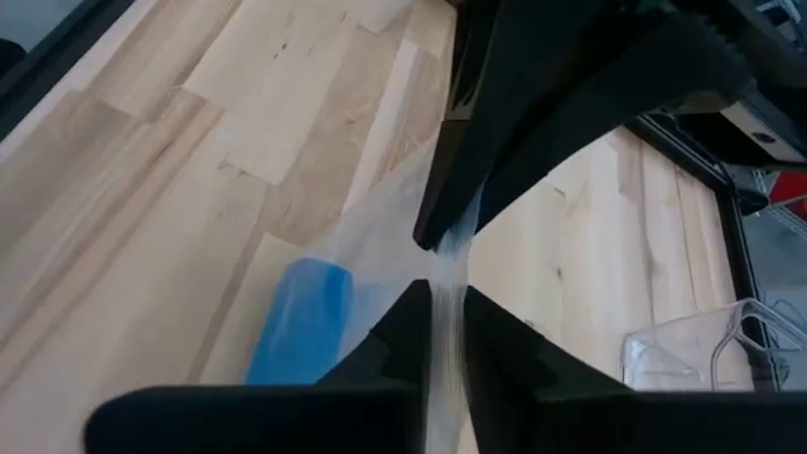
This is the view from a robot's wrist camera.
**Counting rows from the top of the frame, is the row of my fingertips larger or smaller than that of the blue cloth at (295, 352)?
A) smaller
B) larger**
A)

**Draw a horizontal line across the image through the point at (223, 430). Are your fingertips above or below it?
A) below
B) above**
B)

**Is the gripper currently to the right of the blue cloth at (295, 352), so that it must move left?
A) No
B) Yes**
B)

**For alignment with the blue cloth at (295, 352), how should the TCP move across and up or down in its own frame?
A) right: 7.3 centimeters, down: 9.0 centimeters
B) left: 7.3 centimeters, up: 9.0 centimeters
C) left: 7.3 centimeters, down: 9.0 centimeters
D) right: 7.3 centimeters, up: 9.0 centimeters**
C)

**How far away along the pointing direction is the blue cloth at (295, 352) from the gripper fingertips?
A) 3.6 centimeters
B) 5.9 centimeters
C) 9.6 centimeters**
C)

